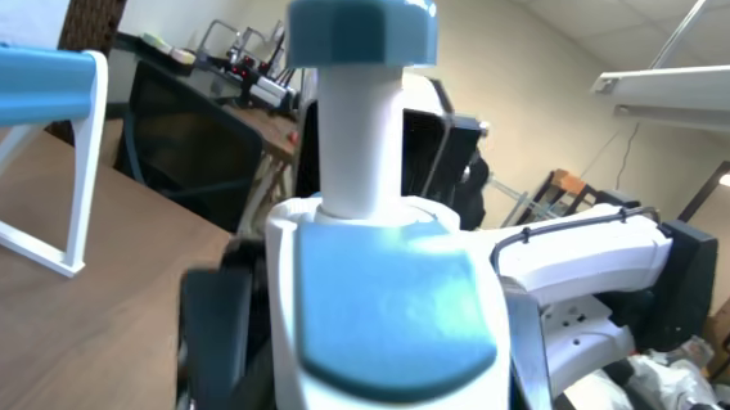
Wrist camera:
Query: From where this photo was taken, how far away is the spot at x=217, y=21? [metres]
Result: 4.07 m
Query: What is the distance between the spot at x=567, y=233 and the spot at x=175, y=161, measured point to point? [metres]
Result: 1.04 m
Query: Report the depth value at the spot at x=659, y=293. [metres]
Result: 0.35 m
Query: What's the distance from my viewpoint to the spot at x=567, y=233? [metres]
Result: 0.33 m
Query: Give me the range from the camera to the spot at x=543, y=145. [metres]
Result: 4.73 m
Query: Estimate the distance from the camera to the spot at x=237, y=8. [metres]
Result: 4.37 m
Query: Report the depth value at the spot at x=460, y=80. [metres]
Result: 4.56 m
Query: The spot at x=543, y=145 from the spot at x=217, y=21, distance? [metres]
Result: 3.72 m
